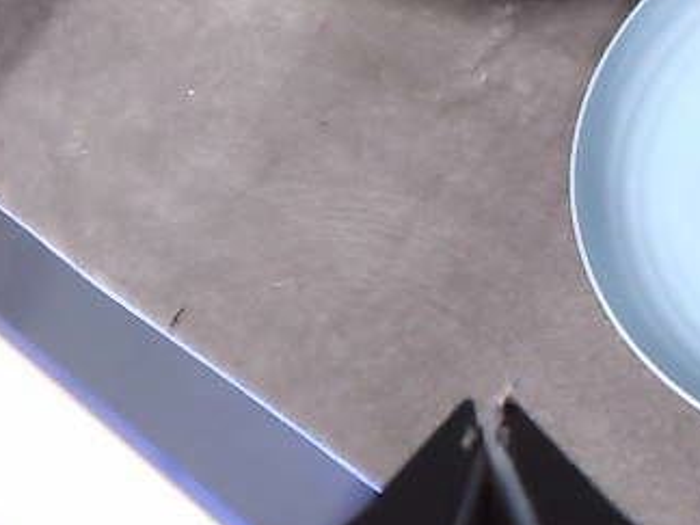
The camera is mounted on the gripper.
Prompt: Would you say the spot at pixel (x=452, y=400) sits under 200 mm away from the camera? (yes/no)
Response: No.

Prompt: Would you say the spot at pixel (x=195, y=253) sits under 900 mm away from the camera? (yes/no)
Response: Yes.

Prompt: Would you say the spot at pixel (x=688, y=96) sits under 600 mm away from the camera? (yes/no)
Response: Yes.

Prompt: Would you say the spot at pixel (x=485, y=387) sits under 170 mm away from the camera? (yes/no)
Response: No.

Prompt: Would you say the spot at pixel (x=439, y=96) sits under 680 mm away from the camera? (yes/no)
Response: Yes.

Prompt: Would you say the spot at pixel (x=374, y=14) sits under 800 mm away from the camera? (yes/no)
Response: Yes.

